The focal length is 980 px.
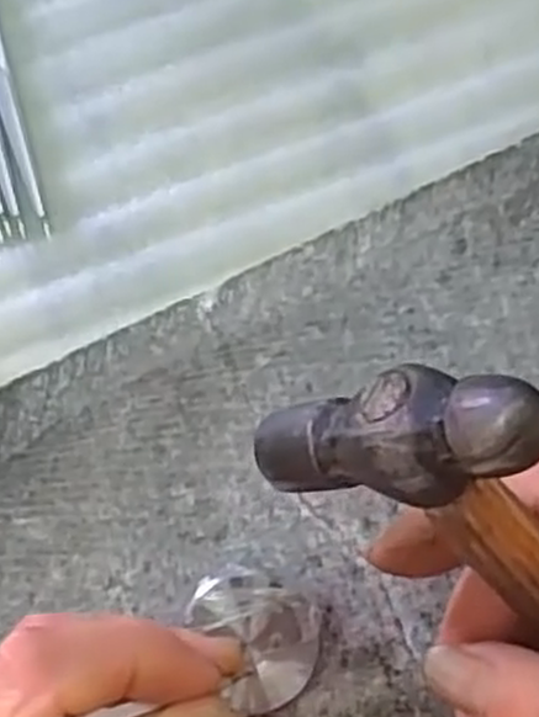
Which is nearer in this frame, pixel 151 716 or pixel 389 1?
pixel 151 716

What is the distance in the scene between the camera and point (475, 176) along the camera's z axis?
264 mm

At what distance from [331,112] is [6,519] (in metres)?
0.164

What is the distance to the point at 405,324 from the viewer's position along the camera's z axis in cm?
25.9

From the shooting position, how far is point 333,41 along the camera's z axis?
32.5 cm

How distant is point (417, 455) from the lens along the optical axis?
172 millimetres

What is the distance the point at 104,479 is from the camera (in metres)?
0.251

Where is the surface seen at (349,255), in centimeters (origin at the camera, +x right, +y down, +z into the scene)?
(2.1, -2.7, 26.1)

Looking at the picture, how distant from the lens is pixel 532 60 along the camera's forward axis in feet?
1.073

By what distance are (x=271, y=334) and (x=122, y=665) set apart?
0.340ft

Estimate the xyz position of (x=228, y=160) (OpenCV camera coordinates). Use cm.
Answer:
(-1.3, -6.2, 31.7)

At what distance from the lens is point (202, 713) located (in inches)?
7.69

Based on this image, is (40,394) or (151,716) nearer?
(151,716)

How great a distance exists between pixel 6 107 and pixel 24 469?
0.412 feet

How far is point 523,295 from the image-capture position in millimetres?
261

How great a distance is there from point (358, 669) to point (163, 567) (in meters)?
0.057

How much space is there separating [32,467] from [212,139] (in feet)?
0.409

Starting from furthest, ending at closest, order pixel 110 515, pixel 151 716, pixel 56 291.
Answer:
1. pixel 56 291
2. pixel 110 515
3. pixel 151 716

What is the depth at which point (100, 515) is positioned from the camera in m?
0.250

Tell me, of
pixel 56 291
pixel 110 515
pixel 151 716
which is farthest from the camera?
pixel 56 291

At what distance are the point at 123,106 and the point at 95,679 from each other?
0.644 ft

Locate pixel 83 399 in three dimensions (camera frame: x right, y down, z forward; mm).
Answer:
(-48, 11, 253)
